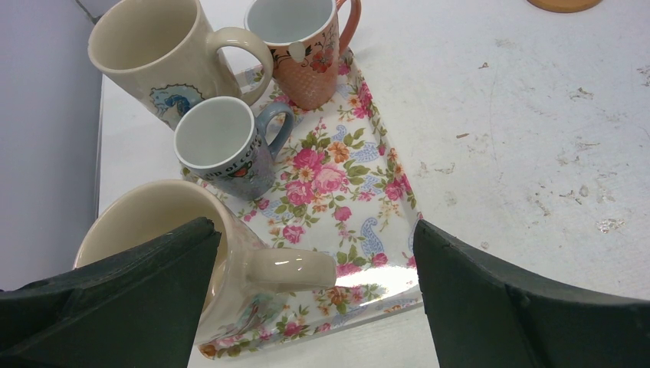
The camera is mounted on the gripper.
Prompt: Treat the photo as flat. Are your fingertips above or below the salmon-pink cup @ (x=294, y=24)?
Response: below

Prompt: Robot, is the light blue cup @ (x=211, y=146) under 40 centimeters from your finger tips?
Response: yep

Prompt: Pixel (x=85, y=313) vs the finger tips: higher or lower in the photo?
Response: lower

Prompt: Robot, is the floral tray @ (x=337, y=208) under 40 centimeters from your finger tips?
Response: yep

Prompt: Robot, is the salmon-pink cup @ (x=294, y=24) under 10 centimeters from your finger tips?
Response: nope

